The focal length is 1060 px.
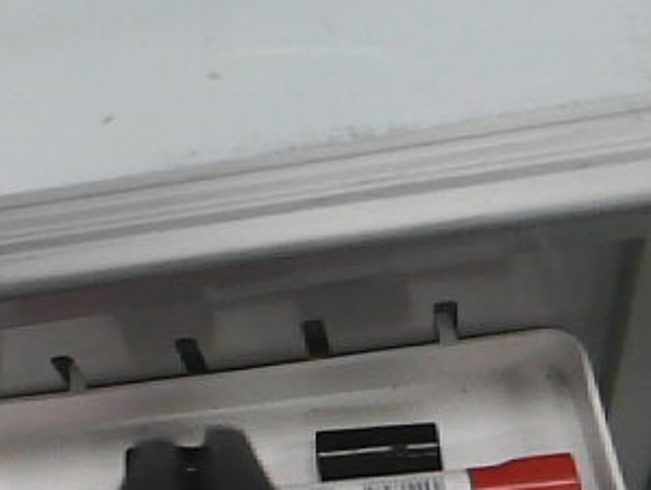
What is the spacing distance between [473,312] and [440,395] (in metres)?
0.03

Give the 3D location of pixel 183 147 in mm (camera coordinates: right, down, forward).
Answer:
(-26, -18, 197)

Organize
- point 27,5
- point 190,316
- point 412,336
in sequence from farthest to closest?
point 412,336 > point 190,316 > point 27,5

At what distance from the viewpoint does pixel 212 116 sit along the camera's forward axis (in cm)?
19.6

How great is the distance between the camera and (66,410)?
0.34 m

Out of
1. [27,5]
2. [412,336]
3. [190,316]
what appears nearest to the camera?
[27,5]

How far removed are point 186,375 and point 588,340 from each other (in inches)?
4.99

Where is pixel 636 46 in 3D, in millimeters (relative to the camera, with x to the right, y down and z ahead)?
(54, -35, 194)

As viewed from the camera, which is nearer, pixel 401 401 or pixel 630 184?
pixel 630 184

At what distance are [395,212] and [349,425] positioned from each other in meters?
0.16

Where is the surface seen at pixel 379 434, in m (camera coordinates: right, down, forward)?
(0.017, 0.059, 0.339)

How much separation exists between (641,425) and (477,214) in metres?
0.21

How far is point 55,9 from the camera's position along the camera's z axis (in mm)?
194

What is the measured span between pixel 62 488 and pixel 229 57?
201 mm

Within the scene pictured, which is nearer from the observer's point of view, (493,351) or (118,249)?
(118,249)

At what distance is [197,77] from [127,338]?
0.14 meters

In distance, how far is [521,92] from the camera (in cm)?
19.5

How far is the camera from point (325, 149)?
0.20 meters

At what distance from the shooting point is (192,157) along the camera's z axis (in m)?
0.20

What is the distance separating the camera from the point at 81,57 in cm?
19.5

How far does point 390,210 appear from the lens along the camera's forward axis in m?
0.20

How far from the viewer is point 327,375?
345 millimetres

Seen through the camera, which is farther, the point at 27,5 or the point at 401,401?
the point at 401,401
